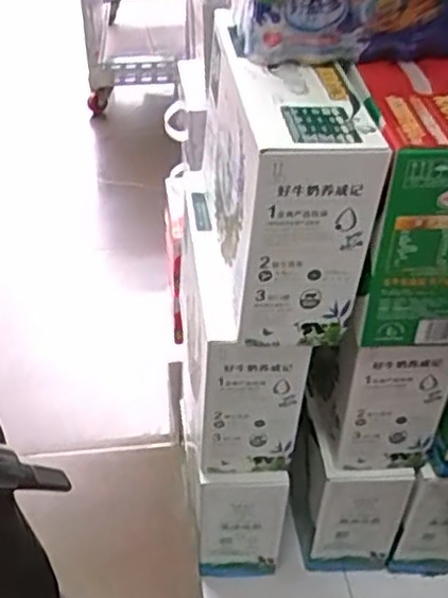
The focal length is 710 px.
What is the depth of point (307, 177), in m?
0.678
